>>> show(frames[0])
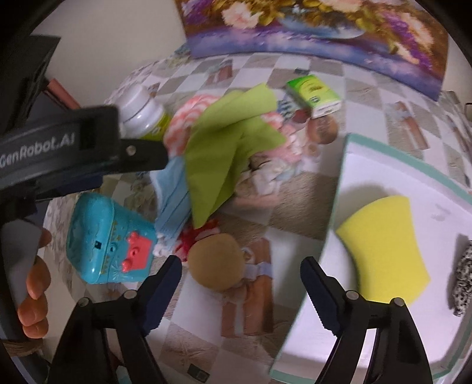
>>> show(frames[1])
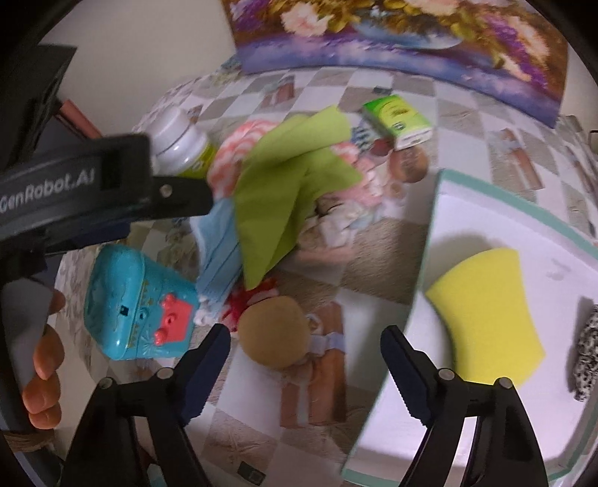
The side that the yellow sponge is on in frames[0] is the right.
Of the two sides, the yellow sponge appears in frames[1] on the right.
